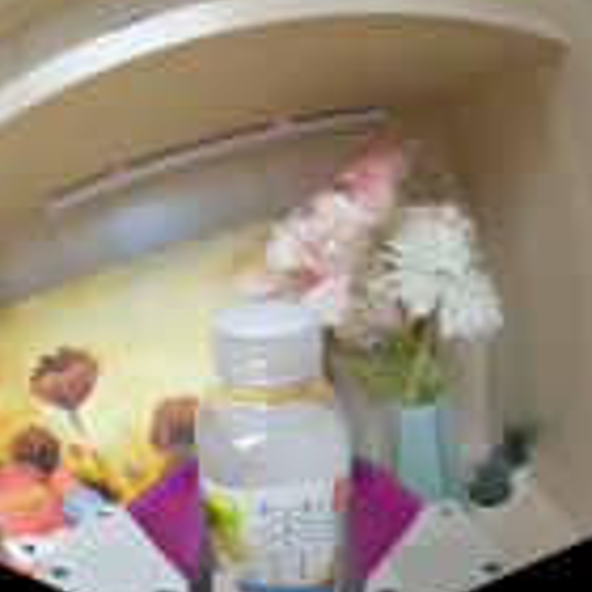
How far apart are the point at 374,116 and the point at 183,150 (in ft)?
0.711

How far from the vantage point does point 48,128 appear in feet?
0.599

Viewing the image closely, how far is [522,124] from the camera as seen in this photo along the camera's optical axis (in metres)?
0.281

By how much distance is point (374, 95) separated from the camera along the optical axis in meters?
0.332

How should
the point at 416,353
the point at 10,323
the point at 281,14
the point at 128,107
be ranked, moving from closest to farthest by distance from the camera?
the point at 281,14
the point at 128,107
the point at 416,353
the point at 10,323

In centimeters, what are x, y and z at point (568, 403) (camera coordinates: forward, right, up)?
(30.4, 30.1, -11.3)

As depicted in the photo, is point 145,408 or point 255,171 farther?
point 255,171

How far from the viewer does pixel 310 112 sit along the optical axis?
355 mm

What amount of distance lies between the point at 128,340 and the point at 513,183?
17.57 inches

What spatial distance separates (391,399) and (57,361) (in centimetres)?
37.1

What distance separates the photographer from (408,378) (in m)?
0.318

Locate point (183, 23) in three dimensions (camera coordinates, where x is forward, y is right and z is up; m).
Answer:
(0.145, -0.054, 0.142)

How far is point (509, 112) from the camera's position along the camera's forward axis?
0.954 feet

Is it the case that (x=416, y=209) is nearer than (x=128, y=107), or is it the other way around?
(x=128, y=107)

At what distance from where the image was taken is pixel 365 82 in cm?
28.9

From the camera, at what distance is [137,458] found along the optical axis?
0.360 meters

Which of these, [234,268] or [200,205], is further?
[200,205]

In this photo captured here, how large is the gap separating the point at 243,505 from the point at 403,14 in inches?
9.90

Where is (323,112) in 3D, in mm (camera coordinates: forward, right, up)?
(367, 33, 200)

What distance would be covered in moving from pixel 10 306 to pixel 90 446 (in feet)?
0.662

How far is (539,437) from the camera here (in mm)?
364

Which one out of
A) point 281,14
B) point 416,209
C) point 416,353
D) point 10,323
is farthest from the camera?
point 10,323

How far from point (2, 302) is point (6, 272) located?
0.042 meters
